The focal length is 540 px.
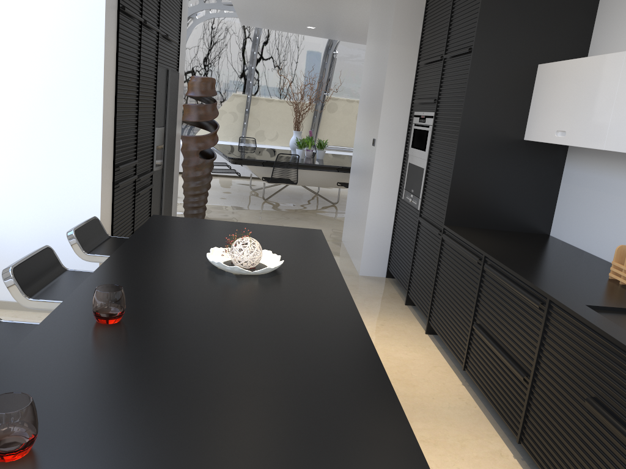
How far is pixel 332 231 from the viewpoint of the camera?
7354 mm

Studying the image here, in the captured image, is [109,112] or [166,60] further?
[166,60]

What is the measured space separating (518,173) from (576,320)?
1852mm

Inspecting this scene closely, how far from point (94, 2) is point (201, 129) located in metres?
8.27

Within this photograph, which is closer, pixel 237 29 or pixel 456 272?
pixel 456 272

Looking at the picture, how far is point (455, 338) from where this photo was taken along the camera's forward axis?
3558 mm

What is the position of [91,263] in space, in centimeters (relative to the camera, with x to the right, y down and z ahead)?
(-151, 20, 371)

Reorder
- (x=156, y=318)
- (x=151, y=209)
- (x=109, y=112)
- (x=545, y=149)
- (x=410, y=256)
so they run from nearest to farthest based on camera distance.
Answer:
(x=156, y=318) < (x=109, y=112) < (x=545, y=149) < (x=410, y=256) < (x=151, y=209)

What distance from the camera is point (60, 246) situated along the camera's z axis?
3664mm

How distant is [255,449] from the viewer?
3.68 ft

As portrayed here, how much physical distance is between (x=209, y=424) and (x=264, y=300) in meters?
0.83

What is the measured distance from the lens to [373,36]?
5.92 meters

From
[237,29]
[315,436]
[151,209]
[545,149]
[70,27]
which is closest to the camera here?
[315,436]

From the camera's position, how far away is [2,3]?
3307 millimetres

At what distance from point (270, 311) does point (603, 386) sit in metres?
1.31

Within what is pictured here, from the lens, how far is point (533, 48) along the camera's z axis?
3700 millimetres

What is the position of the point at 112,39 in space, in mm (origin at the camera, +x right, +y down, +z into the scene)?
(-1310, -1274, 3547)

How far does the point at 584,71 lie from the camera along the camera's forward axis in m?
3.17

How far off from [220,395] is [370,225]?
4.15 m

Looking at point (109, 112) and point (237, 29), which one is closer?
point (109, 112)

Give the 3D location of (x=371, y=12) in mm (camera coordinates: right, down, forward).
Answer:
(675, -2541, 6200)

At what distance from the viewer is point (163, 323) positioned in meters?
1.69

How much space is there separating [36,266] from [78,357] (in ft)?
3.18
